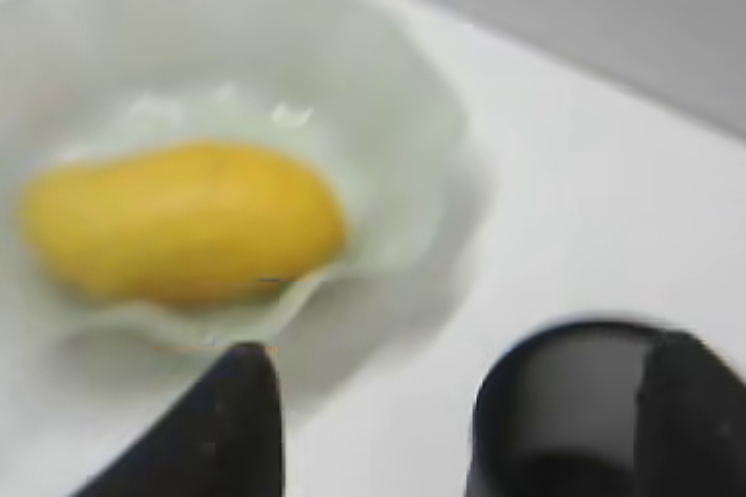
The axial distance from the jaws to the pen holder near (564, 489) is 15.2 centimeters.
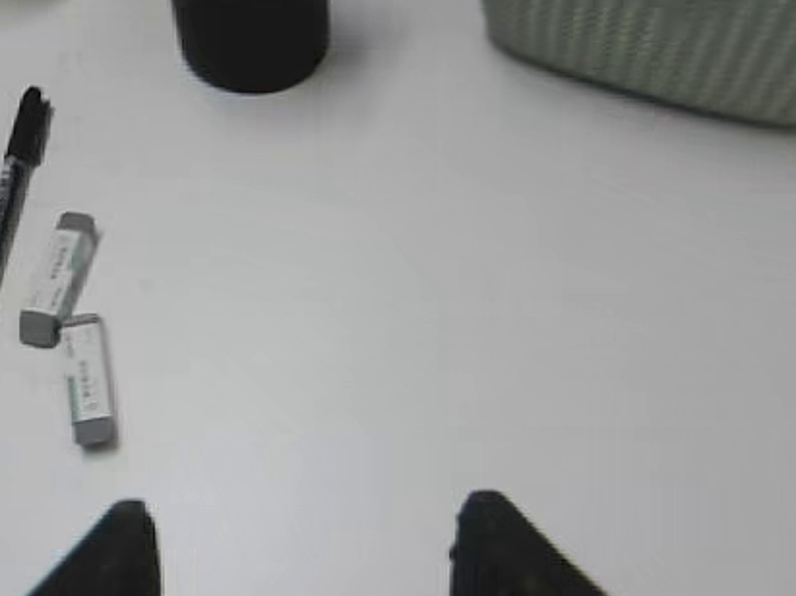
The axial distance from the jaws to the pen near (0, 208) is 31.0 centimeters.
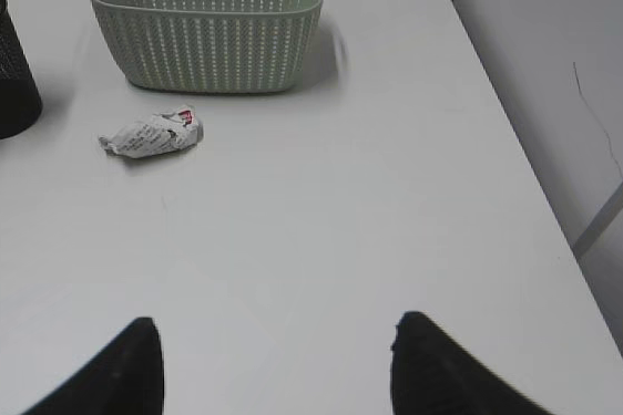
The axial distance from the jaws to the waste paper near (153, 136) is 34.6 centimeters.
